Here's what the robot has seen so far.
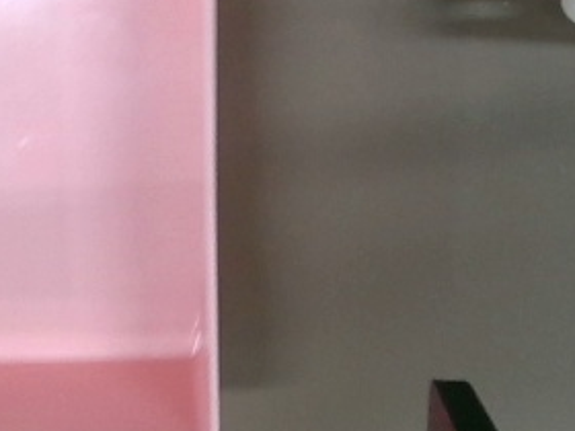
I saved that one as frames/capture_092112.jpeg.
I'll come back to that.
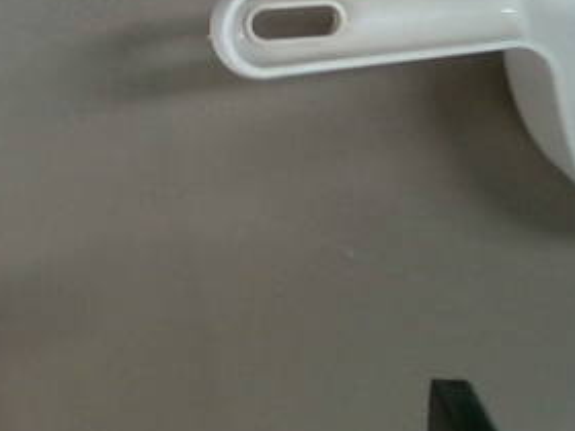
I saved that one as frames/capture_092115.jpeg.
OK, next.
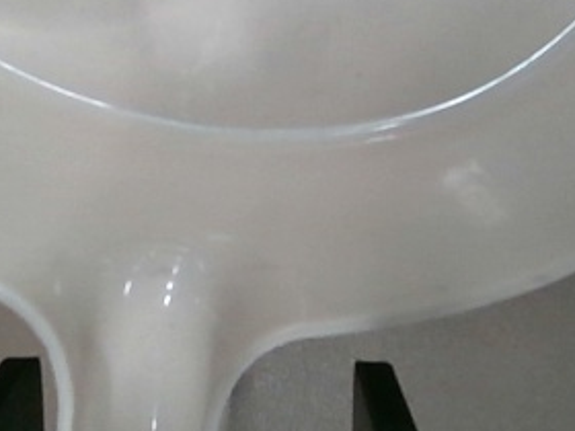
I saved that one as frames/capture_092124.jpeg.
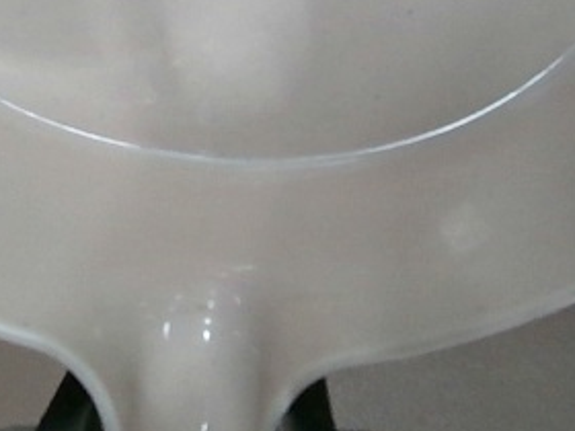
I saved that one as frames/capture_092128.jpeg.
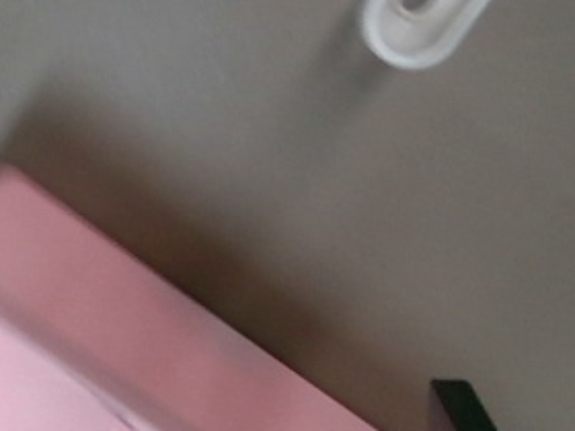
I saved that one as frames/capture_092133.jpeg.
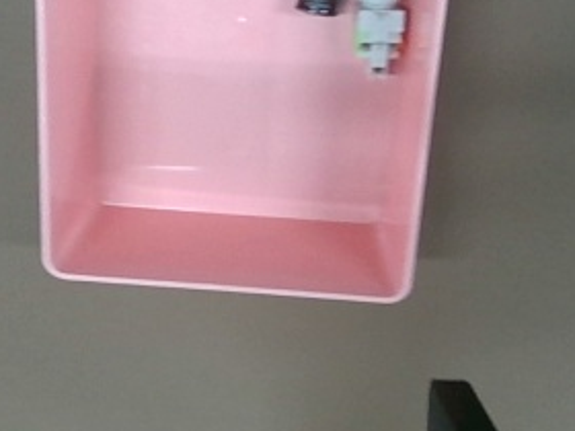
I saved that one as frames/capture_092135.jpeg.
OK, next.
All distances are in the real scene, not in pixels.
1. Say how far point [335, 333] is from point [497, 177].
That's roughly 180 millimeters.
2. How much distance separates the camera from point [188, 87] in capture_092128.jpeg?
Looks like 179 millimeters.
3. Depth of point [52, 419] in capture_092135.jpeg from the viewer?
That's 697 millimeters.
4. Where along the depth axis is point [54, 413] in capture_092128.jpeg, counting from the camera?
It's roughly 137 millimeters from the lens.
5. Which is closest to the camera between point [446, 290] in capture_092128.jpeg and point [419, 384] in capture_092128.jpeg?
Point [446, 290] in capture_092128.jpeg is in front.
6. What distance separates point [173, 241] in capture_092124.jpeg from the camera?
Maybe 156 millimeters.
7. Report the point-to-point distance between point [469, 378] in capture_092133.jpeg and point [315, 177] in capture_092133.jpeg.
Best guess: 143 millimeters.
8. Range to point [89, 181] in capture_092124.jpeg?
Depth: 163 millimeters.
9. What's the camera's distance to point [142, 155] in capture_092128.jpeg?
182 millimeters.
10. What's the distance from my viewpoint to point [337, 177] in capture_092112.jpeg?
527 millimeters, roughly.
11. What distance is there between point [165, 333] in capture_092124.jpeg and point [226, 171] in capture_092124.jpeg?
Around 43 millimeters, point to point.
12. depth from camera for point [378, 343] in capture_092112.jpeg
568 millimeters.
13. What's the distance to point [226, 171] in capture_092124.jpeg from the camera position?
Maybe 174 millimeters.
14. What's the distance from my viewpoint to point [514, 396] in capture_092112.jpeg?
Estimated at 591 millimeters.
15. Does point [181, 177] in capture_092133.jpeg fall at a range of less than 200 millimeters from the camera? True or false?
false
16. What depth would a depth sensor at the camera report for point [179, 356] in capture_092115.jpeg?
374 millimeters or so.
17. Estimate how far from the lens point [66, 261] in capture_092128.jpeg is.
Point [66, 261] in capture_092128.jpeg sits about 152 millimeters away.
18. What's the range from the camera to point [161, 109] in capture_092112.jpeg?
504 millimeters.
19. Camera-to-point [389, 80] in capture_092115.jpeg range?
The camera is 352 millimeters from point [389, 80] in capture_092115.jpeg.
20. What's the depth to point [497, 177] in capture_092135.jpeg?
Roughly 607 millimeters from the viewpoint.
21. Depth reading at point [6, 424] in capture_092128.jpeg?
It's about 230 millimeters away.
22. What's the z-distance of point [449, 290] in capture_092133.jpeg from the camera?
I'd say 416 millimeters.
